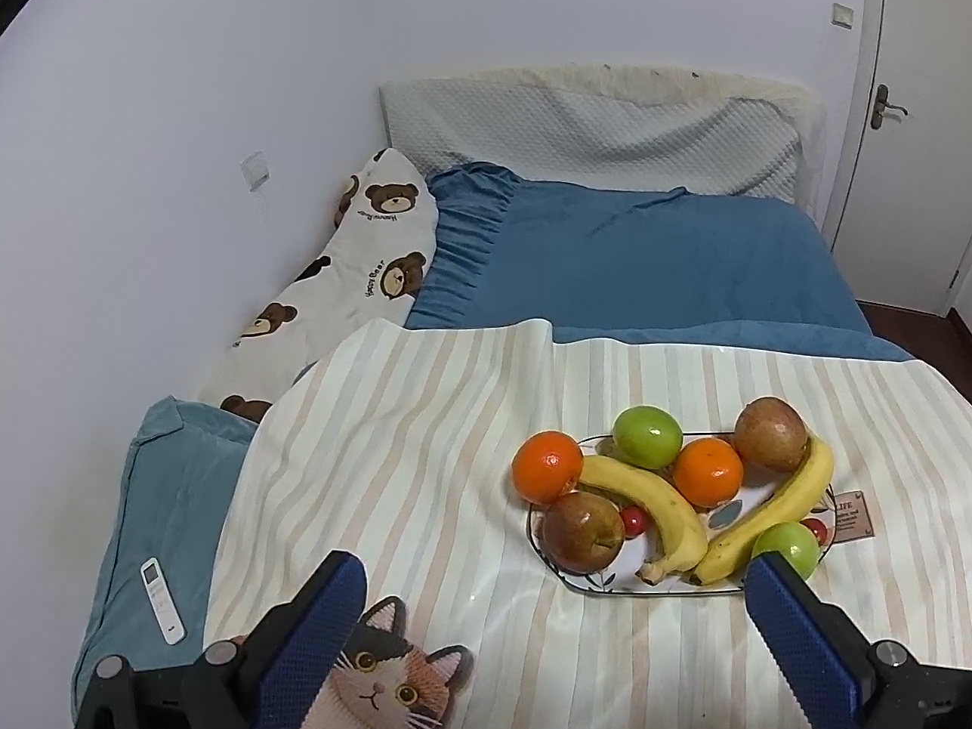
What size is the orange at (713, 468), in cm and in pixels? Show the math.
Physical span ≈ 5.9 cm
Edges: (676, 488), (739, 456)
Span in pixels = √((739 - 676)² + (488 - 456)²) = 71 px
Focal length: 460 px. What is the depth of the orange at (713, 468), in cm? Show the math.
Depth = focal length · physical span / span in pixels = 460 · 5.9 / 71 = 38.2 cm
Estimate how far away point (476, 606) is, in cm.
32.8
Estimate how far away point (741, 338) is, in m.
0.488
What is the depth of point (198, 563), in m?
0.581
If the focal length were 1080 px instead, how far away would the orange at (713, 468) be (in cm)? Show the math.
Depth = focal length · physical span / span in pixels = 1080 · 5.9 / 71 = 89.7 cm
